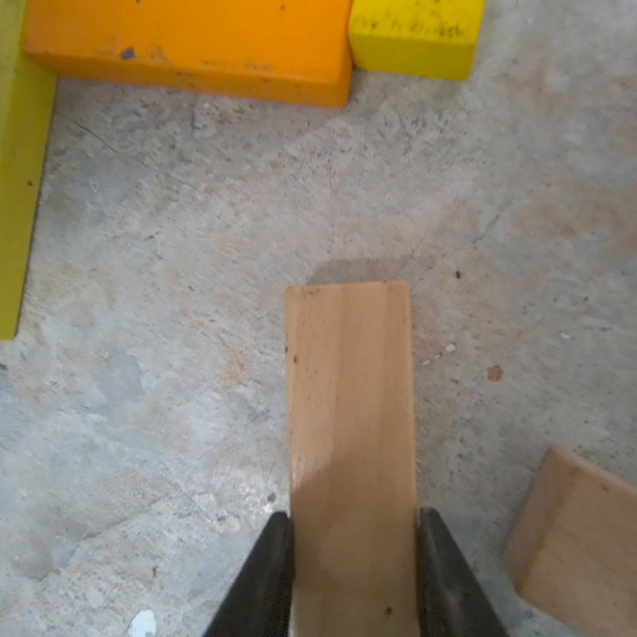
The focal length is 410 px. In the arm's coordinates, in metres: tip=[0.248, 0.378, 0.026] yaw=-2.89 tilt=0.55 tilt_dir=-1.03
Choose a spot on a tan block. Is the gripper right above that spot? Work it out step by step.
Tan block: pixel (350, 401)
Where the gripper would land: (351, 528)
Error right in the image ≈ 0.000 m
Error up in the image ≈ 0.029 m
Image right, in the arm's axes = (cos(yaw), sin(yaw)) = (cos(-2.89), sin(-2.89)) = (-0.969, -0.249)
Image up, in the arm's axes = (-sin(yaw), cos(yaw)) = (0.249, -0.969)
Move = error right × image right + error up × image up = 0.000 × (-0.969, -0.249) + 0.029 × (0.249, -0.969) = (0.007, -0.028) m
Goal = tip + move = (0.248, 0.378) + (0.007, -0.028) = (0.255, 0.350) m
Length of the move = √(0.007² + (-0.028)²) = 0.029 m
Lined up (within 0.02 m)? 0.029 ≥ 0.02, so no
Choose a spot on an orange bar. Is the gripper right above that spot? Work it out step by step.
Orange bar: pixel (189, 17)
Where the gripper would land: (351, 528)
Error right in the image ≈ -0.041 m
Error up in the image ≈ 0.116 m
Image right, in the arm's axes = (cos(yaw), sin(yaw)) = (cos(-2.89), sin(-2.89)) = (-0.969, -0.249)
Image up, in the arm's axes = (-sin(yaw), cos(yaw)) = (0.249, -0.969)
Move = error right × image right + error up × image up = -0.041 × (-0.969, -0.249) + 0.116 × (0.249, -0.969) = (0.069, -0.102) m
Goal = tip + move = (0.248, 0.378) + (0.069, -0.102) = (0.317, 0.276) m
Length of the move = √(0.069² + (-0.102)²) = 0.123 m
Lined up (within 0.02 m)? 0.123 ≥ 0.02, so no
